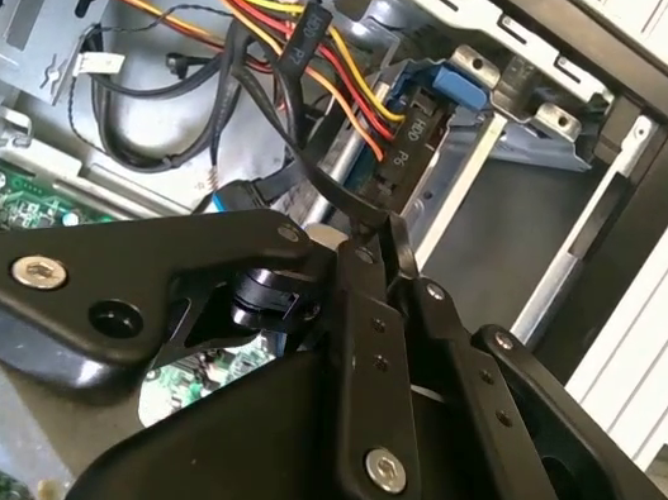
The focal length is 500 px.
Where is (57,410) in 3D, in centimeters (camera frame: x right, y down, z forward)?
(-3.6, 2.1, 6.5)

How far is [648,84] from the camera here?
5.98 inches

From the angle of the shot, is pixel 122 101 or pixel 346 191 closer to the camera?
pixel 346 191

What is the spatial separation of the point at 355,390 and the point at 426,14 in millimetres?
118

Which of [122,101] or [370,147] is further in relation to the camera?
[122,101]

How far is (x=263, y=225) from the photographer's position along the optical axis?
10.7 cm

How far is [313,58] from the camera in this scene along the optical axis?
0.160 meters

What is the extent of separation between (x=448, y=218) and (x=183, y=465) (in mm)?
131

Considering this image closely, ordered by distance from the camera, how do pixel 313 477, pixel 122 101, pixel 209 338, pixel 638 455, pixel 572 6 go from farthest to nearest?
pixel 638 455 → pixel 122 101 → pixel 572 6 → pixel 209 338 → pixel 313 477

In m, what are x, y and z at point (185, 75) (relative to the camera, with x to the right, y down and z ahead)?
(-0.083, -0.098, 0.282)

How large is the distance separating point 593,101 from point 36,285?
16.2 centimetres

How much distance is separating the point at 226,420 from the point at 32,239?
0.040 meters

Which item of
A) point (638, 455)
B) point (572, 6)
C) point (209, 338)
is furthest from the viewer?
point (638, 455)

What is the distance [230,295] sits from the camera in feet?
0.346

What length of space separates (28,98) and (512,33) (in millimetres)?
264

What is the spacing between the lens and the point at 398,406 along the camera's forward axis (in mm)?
75

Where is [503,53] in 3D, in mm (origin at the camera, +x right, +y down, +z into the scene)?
(54, -62, 155)

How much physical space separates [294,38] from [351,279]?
0.084 m

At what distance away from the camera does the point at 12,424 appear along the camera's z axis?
0.216ft

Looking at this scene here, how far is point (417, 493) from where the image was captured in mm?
63

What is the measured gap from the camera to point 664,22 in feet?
1.052

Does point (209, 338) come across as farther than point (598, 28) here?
No

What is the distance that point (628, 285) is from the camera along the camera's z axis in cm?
16.7
